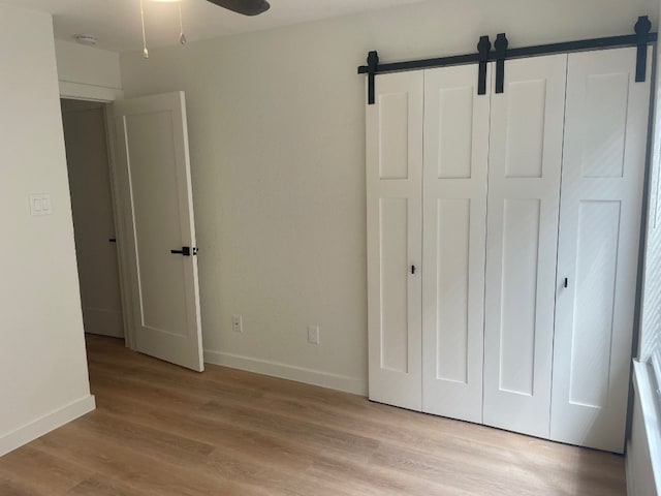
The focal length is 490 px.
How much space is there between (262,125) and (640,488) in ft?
9.11

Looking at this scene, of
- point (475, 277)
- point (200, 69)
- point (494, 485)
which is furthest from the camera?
point (200, 69)

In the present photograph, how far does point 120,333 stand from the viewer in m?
4.48

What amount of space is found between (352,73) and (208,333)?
2.21m

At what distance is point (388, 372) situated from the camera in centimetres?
303

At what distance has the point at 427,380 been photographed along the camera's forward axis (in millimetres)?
2916

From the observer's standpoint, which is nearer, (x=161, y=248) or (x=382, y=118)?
(x=382, y=118)

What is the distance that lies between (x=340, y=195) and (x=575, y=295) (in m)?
1.45

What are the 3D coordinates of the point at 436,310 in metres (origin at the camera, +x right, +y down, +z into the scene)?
(0.61, 0.36, 2.83)

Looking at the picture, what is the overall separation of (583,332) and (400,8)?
6.58ft

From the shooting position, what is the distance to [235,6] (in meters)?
1.67

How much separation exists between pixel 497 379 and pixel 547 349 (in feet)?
1.08

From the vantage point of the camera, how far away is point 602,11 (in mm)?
2318

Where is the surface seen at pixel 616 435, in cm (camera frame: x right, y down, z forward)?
(145, 95, 248)

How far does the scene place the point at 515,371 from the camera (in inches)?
105

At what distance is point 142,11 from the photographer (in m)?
2.75

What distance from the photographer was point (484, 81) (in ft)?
8.34

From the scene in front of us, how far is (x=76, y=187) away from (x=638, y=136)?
4399mm

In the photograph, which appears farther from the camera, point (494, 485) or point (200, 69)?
point (200, 69)

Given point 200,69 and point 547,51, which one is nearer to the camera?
point 547,51

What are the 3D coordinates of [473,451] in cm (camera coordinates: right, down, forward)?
(75, 106, 255)

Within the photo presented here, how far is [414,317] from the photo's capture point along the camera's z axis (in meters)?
2.90

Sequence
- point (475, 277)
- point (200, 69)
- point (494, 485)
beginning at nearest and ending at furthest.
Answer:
point (494, 485) < point (475, 277) < point (200, 69)
